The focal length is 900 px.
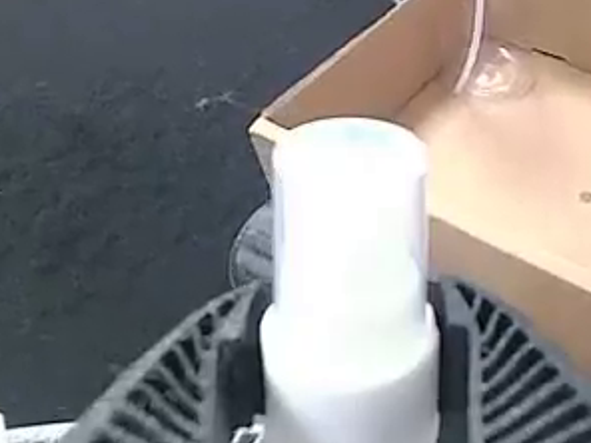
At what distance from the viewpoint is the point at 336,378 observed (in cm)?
11.9

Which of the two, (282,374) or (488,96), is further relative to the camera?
(488,96)

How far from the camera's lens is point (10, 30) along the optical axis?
1.508 ft

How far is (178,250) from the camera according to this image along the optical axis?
34.4 centimetres

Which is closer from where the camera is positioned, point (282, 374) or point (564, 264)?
point (282, 374)

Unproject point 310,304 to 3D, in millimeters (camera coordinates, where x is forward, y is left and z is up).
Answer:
(118, -2, -11)

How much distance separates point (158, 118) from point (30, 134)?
0.06 meters

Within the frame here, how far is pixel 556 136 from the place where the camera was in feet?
1.12

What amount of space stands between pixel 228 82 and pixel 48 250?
0.11m

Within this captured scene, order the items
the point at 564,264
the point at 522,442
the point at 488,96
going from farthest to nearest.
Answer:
1. the point at 488,96
2. the point at 564,264
3. the point at 522,442

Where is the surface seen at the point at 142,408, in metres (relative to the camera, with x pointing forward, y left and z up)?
(0.109, 0.017, -0.021)

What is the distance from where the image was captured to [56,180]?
0.38 meters

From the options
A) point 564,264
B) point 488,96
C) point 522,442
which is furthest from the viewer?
point 488,96

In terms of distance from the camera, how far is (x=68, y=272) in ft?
1.14

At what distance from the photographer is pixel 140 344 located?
1.046ft

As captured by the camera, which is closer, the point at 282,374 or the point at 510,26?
the point at 282,374

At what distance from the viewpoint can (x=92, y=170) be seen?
1.253ft

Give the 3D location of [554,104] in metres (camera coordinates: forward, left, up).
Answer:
(0.352, -0.104, 0.047)

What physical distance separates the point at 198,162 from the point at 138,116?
0.145 feet

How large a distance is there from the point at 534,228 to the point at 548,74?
0.273 feet

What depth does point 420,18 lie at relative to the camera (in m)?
0.35

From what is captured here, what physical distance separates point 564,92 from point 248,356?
268mm

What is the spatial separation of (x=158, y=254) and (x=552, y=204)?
14.6 centimetres
